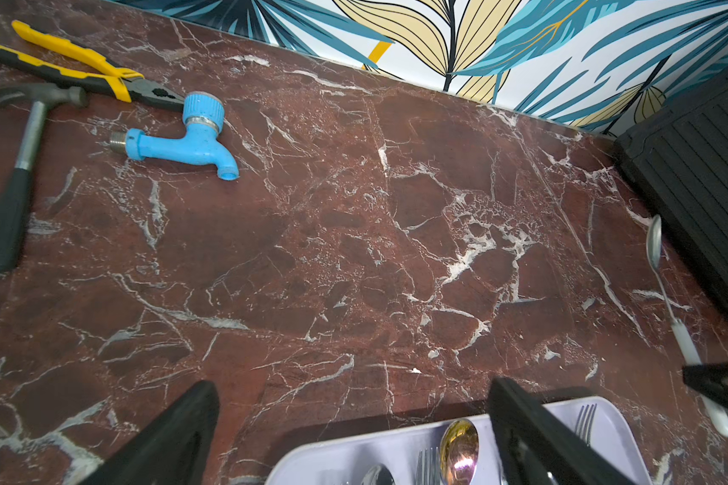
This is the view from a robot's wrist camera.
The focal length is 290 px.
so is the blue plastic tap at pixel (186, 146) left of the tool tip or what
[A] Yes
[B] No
[A] Yes
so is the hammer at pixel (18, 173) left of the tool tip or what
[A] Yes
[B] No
[A] Yes
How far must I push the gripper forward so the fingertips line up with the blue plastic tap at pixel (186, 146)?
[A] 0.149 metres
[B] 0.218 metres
[B] 0.218 metres
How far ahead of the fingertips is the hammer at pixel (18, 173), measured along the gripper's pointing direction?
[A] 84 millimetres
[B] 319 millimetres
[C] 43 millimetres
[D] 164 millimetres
[D] 164 millimetres
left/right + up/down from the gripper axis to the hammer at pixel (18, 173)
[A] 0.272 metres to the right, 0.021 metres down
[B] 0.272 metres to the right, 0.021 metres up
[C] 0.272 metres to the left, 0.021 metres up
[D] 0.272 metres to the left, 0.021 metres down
[C] 0.272 metres to the left, 0.021 metres up
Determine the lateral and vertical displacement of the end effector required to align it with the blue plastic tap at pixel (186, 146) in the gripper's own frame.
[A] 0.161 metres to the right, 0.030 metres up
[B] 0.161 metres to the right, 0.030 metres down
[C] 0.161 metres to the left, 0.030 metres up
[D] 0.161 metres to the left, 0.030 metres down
[C] 0.161 metres to the left, 0.030 metres up
